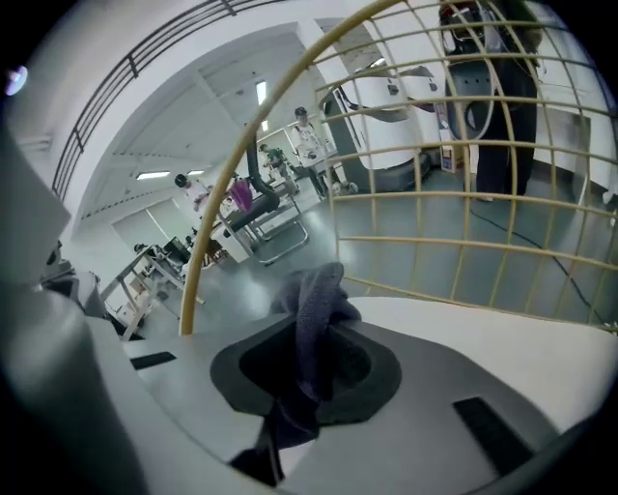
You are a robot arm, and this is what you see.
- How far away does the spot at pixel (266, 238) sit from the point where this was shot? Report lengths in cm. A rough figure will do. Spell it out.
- one hundred sixty-nine centimetres
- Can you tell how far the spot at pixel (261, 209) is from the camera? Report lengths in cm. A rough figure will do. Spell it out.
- one hundred centimetres
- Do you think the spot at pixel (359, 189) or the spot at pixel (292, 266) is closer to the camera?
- the spot at pixel (292, 266)
